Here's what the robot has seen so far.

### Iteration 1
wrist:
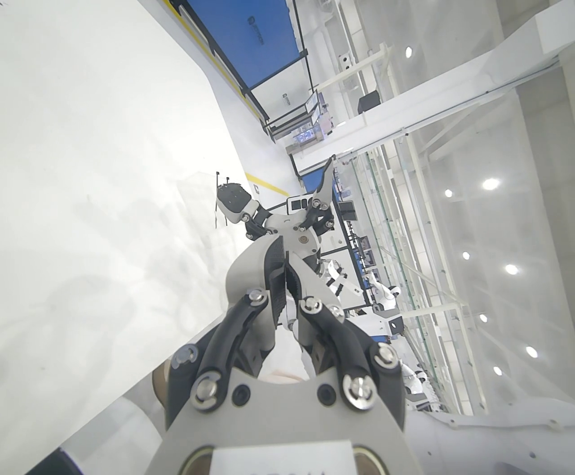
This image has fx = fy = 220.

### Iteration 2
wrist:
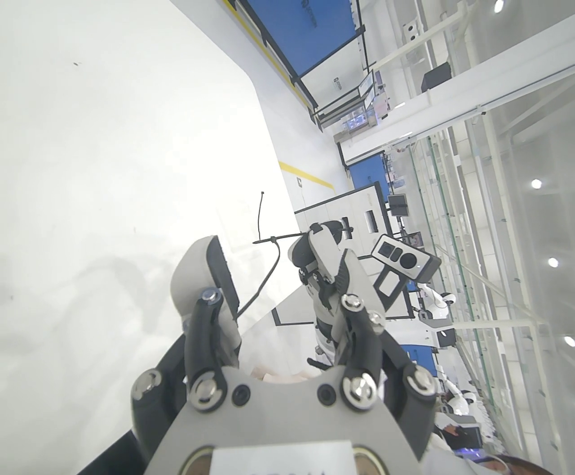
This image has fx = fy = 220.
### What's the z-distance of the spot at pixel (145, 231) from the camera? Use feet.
about 0.7 feet

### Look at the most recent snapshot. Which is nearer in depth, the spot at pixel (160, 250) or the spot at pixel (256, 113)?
the spot at pixel (160, 250)

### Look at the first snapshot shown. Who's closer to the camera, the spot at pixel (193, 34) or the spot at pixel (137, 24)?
the spot at pixel (137, 24)

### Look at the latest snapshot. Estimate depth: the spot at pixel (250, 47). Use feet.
about 6.0 feet

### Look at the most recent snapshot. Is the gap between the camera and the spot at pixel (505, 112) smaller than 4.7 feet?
no

